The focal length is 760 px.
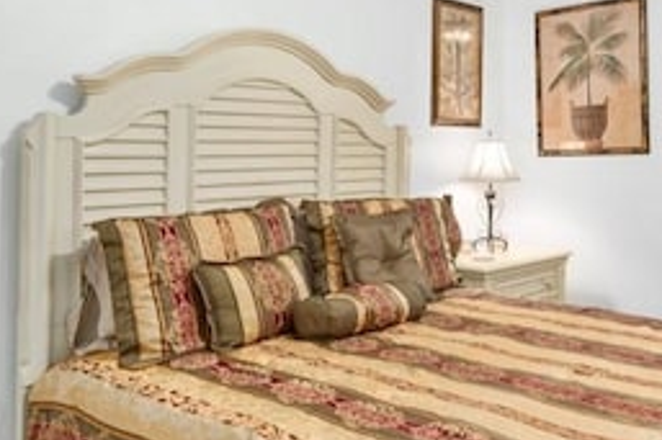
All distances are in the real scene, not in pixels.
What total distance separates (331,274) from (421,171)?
1.22m

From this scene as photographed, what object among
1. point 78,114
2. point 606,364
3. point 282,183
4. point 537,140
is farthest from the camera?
point 537,140

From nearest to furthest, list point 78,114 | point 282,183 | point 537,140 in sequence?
point 78,114 < point 282,183 < point 537,140

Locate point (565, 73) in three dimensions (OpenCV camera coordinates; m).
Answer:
(1.25, -0.78, 3.85)

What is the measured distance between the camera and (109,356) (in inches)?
92.7

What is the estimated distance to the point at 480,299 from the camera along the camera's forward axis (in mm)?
2892

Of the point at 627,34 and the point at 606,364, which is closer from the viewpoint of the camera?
the point at 606,364

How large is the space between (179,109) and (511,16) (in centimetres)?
223

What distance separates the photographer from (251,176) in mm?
2925

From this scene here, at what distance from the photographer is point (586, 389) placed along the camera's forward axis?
184 centimetres

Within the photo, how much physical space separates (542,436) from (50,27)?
1.94 metres

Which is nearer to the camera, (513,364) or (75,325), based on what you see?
(513,364)

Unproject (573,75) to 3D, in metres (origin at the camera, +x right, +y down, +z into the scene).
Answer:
(1.28, -0.76, 3.81)

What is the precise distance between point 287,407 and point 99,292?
964 millimetres

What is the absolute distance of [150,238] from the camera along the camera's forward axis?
235 cm

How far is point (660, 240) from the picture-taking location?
352 cm

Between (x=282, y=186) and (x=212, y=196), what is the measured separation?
316 millimetres

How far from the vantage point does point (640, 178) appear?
3.58 metres

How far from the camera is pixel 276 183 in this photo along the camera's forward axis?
9.88ft

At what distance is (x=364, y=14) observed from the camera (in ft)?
11.3

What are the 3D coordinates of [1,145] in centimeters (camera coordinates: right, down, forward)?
(-98, -24, 241)

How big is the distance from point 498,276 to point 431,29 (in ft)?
4.30

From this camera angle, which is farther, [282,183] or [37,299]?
[282,183]
